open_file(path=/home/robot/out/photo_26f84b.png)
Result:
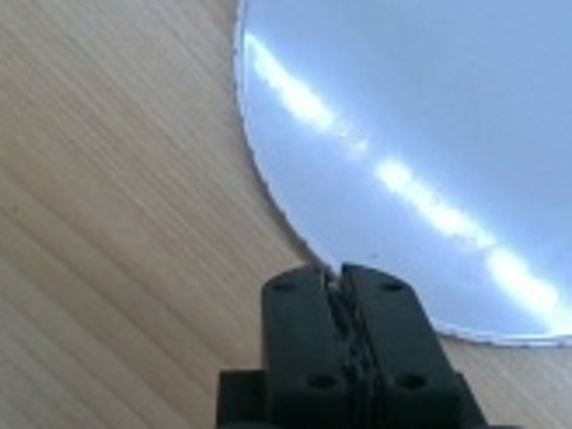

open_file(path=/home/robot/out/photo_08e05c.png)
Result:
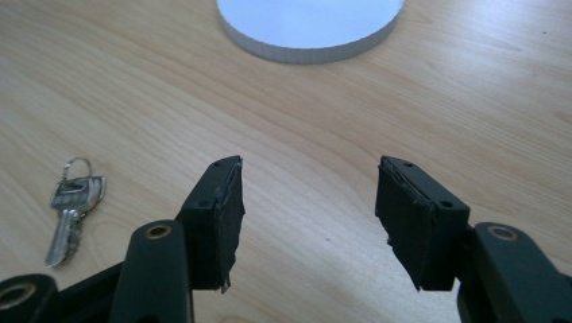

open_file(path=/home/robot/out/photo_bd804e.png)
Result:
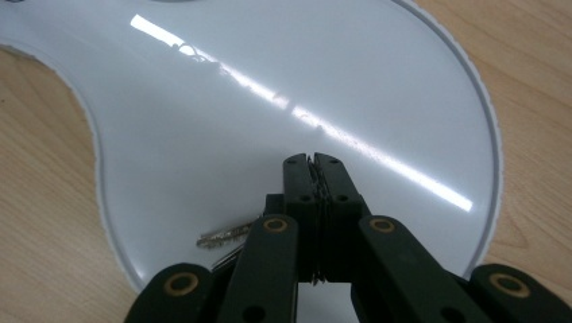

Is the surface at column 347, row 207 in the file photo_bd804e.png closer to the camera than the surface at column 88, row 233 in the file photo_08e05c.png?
Yes

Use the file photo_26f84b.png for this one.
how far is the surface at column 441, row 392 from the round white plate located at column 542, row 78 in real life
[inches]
About 6.5 inches

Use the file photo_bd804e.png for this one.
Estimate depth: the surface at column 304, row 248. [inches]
About 3.2 inches

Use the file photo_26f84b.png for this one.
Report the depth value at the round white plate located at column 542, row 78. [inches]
About 8.8 inches

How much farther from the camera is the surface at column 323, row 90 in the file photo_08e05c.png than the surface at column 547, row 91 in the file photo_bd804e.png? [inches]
3.5 inches

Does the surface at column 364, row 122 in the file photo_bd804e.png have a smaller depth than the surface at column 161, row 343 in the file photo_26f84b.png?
Yes

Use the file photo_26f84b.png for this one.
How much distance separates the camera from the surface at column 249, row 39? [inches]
About 8.9 inches

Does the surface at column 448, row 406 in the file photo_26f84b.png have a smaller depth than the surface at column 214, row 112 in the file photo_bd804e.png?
Yes

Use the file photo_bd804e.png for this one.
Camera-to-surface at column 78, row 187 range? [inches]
About 5.3 inches

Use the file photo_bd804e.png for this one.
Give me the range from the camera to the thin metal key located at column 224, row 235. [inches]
About 4.9 inches

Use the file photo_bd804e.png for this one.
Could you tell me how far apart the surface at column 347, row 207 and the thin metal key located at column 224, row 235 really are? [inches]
About 2.6 inches

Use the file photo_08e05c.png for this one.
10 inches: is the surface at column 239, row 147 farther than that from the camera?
No

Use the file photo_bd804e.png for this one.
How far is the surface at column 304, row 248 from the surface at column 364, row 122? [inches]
About 2.6 inches

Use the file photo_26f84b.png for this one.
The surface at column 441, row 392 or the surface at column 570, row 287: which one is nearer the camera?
The surface at column 441, row 392

